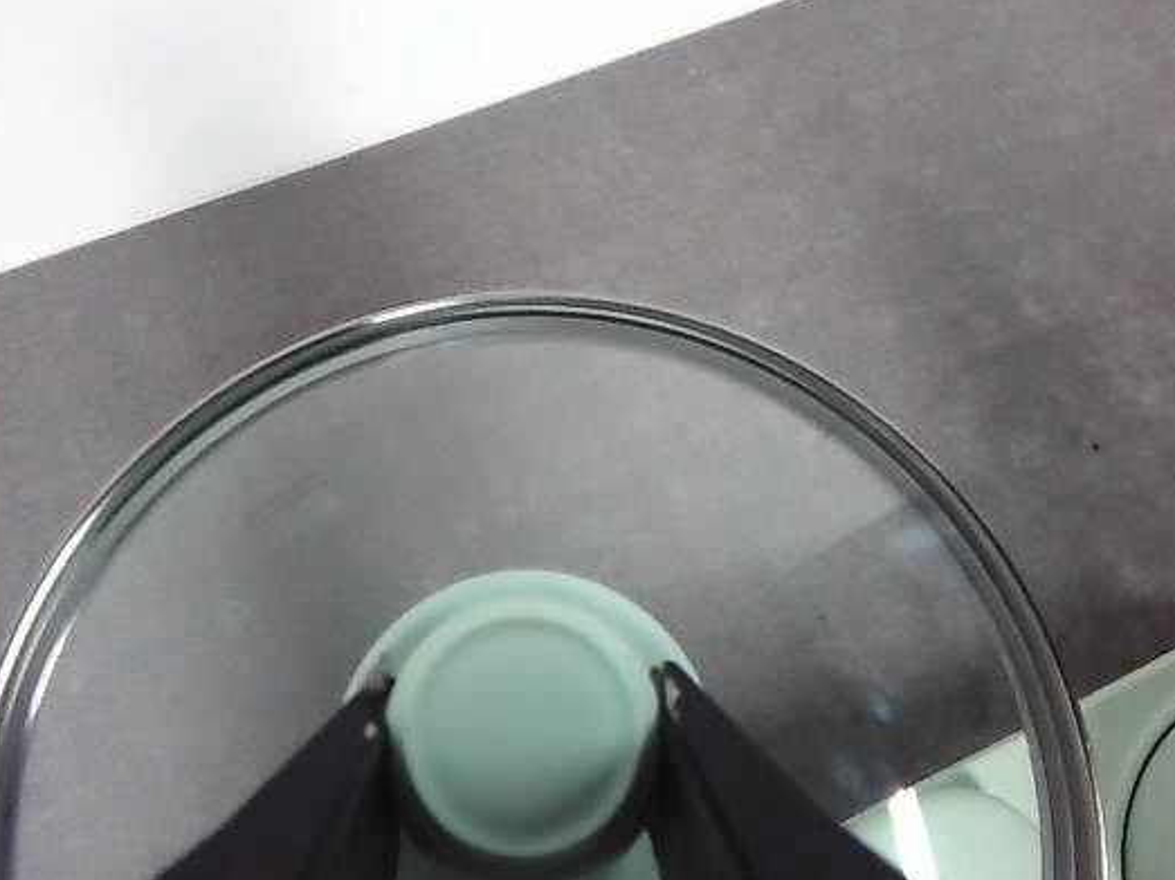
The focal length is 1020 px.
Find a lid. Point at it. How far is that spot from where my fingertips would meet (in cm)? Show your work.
Where the fingertips would meet: at (532, 703), depth: about 12.3 cm
Lid: at (699, 492), depth: about 42.5 cm
Ahead = object depth - fingertip depth = 42.5 - 12.3 = 30.2 cm
Right of the fingertips: about 7.2 cm
Down from the fingertips: about -1.5 cm
Straight-line distance = sqrt(ahead^2 + right^2 + down^2) = sqrt(30.2^2 + 7.2^2 + (-1.5)^2) = 31.1 cm
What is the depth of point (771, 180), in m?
0.510
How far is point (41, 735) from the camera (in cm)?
15.4
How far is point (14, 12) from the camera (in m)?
0.377
